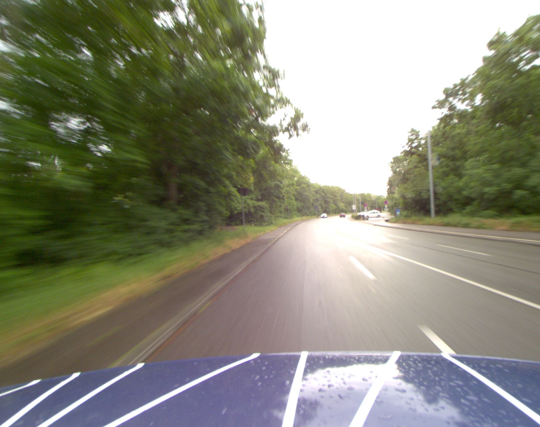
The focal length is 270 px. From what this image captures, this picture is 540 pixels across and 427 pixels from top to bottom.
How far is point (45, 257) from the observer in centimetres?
667

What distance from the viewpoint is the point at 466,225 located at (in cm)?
1761

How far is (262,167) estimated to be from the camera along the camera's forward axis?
17.4m

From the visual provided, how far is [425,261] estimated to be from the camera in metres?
8.06

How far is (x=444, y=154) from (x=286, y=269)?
24.6 metres

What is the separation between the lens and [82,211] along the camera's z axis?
783cm

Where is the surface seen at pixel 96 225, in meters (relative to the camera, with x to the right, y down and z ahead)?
(-4.46, 0.31, 7.87)

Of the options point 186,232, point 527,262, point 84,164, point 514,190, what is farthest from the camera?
point 514,190

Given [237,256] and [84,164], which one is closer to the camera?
[84,164]

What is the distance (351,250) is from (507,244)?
23.3ft

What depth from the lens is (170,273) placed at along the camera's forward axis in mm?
6754

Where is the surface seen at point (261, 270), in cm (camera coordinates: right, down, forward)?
(-17, 169, 815)

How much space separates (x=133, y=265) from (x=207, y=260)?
204 cm

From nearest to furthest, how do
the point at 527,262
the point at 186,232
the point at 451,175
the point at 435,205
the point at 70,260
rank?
the point at 70,260 < the point at 527,262 < the point at 186,232 < the point at 451,175 < the point at 435,205

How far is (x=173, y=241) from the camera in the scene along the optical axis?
10613 millimetres

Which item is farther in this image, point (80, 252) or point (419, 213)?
point (419, 213)

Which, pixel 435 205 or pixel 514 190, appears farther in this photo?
pixel 435 205

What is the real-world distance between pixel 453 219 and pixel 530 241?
983cm

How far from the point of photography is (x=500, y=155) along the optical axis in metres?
16.9

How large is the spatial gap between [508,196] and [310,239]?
14184 millimetres

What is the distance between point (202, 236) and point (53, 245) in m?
6.24

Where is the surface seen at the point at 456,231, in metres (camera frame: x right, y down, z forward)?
(12.72, 1.21, 17.00)

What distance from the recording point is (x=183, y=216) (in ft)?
35.8
